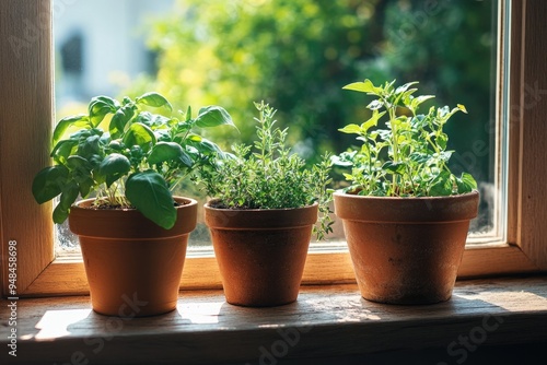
### I'd like to know the distance between the herb plant seen at (126,156) and the pot rim seen at (406,208).
Options: 29.4 cm | 49.0 cm
29.4 cm

### Give the 3D distance separating the terracotta pot seen at (406,244) and the leafy green plant in pot seen at (404,198).
Options: 3.4 cm | 5.0 cm
5.0 cm

### Tell me the distance from the viewpoint to the leafy green plant in pot seen at (404,198).
Options: 109.4 cm | 204.4 cm
109.4 cm

### What depth does the camera see the spot at (235,235) at?
Options: 109.7 cm | 163.5 cm | 243.8 cm | 73.6 cm
109.7 cm

### How far does the camera sit from the herb plant seen at (126,156)?
Options: 106.0 cm | 54.5 cm | 206.1 cm | 400.8 cm
106.0 cm

### Give me the range from the camera to the pot rim seen at (406,208).
Options: 704.6 cm | 203.5 cm | 109.3 cm | 378.7 cm
109.3 cm

